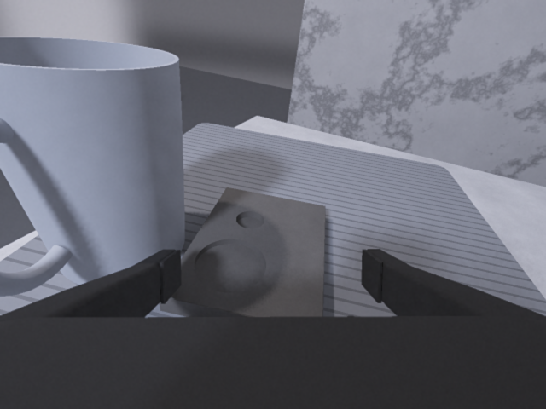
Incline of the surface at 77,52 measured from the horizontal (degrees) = 89
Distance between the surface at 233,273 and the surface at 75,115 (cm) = 11
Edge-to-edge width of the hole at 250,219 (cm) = 2
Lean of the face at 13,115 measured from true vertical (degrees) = 2
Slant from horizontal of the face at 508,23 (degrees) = 90
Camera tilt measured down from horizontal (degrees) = 34
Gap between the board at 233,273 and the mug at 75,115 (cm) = 1
